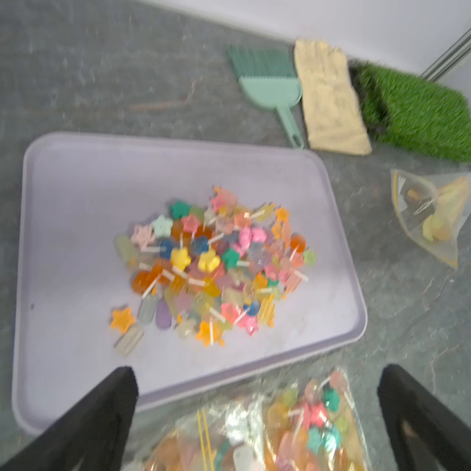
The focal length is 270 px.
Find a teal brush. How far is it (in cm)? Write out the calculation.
Location: (265, 71)
Edges: (256, 49), (295, 148)
Size in pixels = √((295 − 256)² + (148 − 49)²) = 106 px
Physical size ≈ 18.8 cm
Distance = focal length × physical size / size in pixels = 270 × 18.8 / 106 = 47.9 cm
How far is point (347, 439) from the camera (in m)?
0.30
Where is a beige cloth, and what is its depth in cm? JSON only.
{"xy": [336, 128], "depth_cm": 47.6}
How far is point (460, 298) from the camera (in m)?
0.46
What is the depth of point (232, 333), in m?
0.30
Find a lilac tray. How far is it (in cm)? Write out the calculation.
Location: (100, 183)
Edges: (17, 282), (362, 298)
Size in pixels = √((362 − 17)² + (298 − 282)²) = 345 px
Physical size ≈ 39.2 cm
Distance = focal length × physical size / size in pixels = 270 × 39.2 / 345 = 30.7 cm
